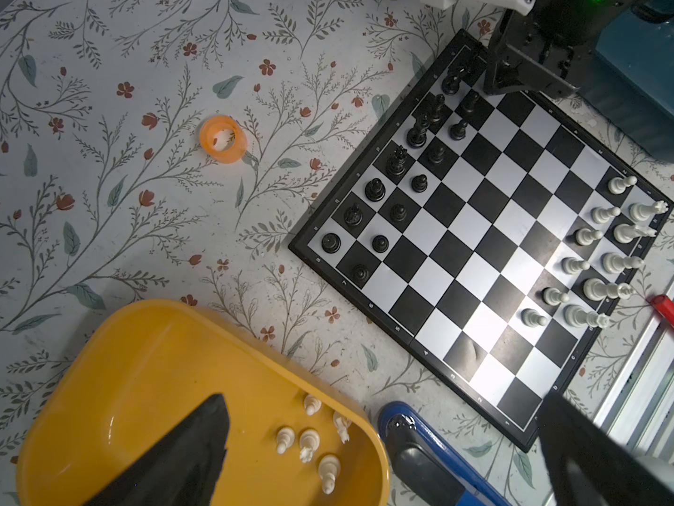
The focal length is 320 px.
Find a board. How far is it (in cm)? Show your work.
Pixel: (481, 242)
Endpoints: (404, 347), (583, 129)
Apparent span = √((583 - 404)² + (347 - 129)²) = 282 px
Physical span ≈ 27.8 cm
Distance = focal length · physical span / apparent span = 320 · 27.8 / 282 = 31.5 cm
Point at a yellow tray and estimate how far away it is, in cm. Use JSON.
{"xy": [164, 354], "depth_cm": 28.9}
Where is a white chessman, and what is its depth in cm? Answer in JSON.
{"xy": [641, 211], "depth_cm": 31.6}
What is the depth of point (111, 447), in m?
0.276
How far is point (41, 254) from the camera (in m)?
0.297
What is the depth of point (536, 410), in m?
0.295
